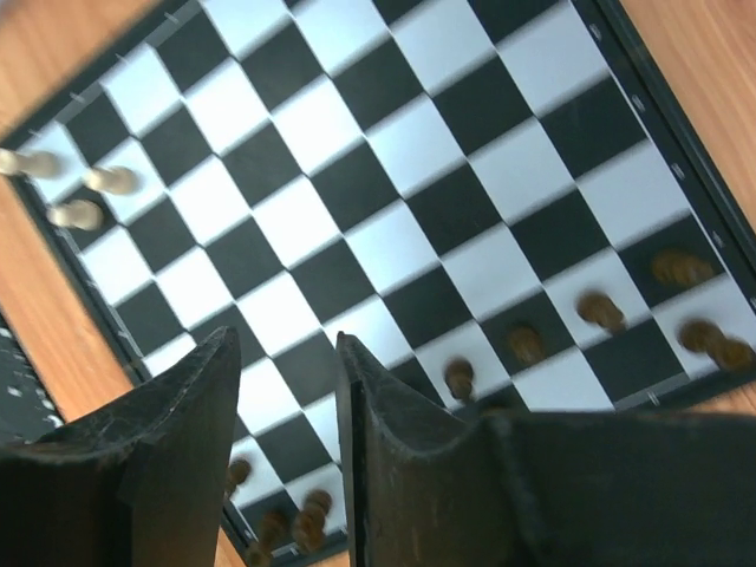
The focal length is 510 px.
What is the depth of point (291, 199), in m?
0.267
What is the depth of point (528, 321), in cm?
25.0
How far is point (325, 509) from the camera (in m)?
0.283
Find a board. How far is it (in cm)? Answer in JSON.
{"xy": [419, 165], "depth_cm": 24.9}
